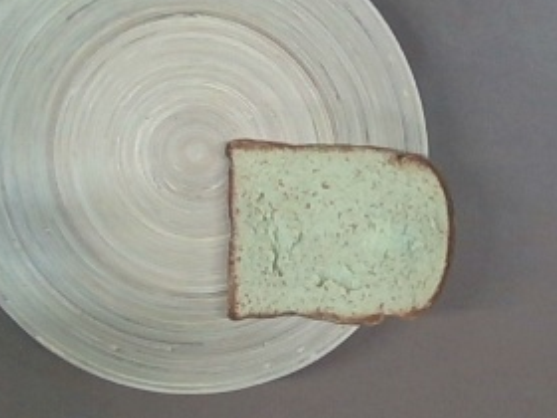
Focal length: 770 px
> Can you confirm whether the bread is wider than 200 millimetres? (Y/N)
N
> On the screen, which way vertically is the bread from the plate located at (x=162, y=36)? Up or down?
Down
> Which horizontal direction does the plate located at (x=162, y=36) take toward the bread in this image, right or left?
Right
